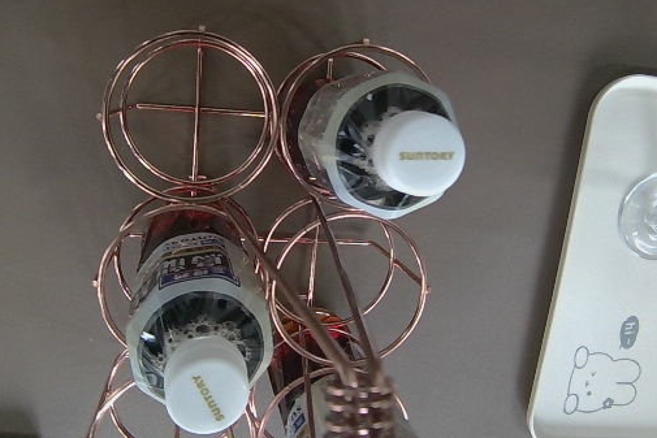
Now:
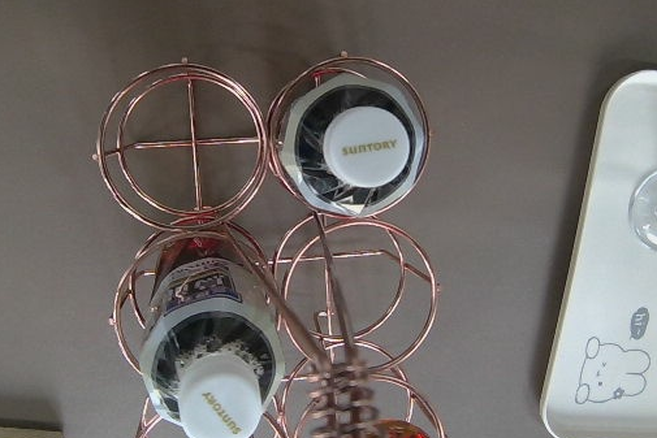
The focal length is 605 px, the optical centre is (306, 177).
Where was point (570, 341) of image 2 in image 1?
[558, 350]
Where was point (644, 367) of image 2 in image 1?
[634, 376]
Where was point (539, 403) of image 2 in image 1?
[526, 413]
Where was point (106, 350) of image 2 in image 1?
[83, 361]
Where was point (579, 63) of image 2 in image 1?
[567, 67]
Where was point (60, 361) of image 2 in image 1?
[37, 372]
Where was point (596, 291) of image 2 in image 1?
[585, 300]
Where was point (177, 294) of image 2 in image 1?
moved
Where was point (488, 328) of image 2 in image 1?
[474, 337]
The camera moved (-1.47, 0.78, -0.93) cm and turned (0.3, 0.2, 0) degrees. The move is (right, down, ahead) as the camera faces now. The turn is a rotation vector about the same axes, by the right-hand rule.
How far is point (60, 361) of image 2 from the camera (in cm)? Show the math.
Same point in image 1: (37, 372)
Lens distortion: small
Corrected for the turn = (37, 372) rotated by (-0.3, -0.2, 0) degrees = (34, 376)
Disparity in x = 34 − 60 = -26 px
Pixels from centre = 34 − 306 = -272 px
Depth = (focal length × move right − pixels from centre × move ahead) ÷ disparity = (605 × (-1.47) − (-272) × (-0.93)) ÷ (-26) = (-889.35 − 252.96) ÷ (-26) = -1142.31 ÷ (-26) = 43.9 cm
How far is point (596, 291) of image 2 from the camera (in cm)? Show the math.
Same point in image 1: (585, 300)
Lens distortion: small
Corrected for the turn = (585, 300) rotated by (-0.3, -0.2, 0) degrees = (583, 303)
Disparity in x = 583 − 596 = -13 px
Pixels from centre = 583 − 306 = 277 px
Depth = (focal length × move right − pixels from centre × move ahead) ÷ disparity = (605 × (-1.47) − 277 × (-0.93)) ÷ (-13) = (-889.35 − (-257.61)) ÷ (-13) = -631.74 ÷ (-13) = 48.6 cm
